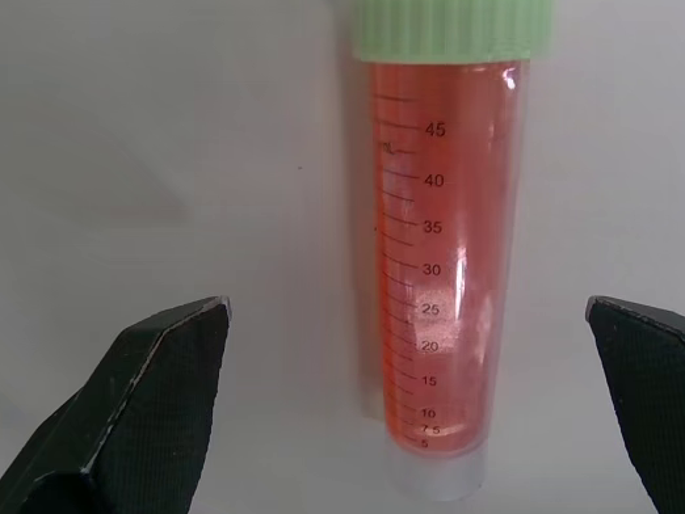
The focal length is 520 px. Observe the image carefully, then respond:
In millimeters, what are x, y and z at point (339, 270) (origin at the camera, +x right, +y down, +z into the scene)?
(-1, 4, 132)

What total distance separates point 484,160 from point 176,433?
0.07 meters

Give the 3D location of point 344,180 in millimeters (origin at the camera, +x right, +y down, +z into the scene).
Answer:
(1, -18, 121)

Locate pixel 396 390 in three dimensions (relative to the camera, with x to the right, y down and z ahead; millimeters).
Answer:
(14, 34, 132)

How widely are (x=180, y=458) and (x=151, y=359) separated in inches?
0.63

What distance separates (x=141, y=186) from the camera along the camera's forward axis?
12.0 centimetres

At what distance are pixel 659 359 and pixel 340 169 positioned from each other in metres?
0.07

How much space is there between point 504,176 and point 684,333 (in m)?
0.05

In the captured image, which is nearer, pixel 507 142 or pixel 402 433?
pixel 507 142

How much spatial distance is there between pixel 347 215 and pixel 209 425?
0.192ft

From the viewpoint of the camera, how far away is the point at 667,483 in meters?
0.07

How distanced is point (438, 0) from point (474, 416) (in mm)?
100

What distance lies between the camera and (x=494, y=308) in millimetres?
126

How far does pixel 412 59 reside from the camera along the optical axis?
9.3 centimetres

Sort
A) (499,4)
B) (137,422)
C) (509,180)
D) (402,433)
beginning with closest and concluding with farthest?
(137,422)
(499,4)
(509,180)
(402,433)

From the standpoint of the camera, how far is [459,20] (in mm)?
89

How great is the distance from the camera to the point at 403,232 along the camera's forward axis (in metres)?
0.11

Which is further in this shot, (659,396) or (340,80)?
(340,80)

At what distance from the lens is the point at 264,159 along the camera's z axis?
0.387 feet

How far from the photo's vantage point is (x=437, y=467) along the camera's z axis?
0.468 feet

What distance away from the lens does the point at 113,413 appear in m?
0.06

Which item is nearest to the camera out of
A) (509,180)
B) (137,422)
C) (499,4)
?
(137,422)

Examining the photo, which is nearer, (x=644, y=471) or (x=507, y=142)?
(x=644, y=471)
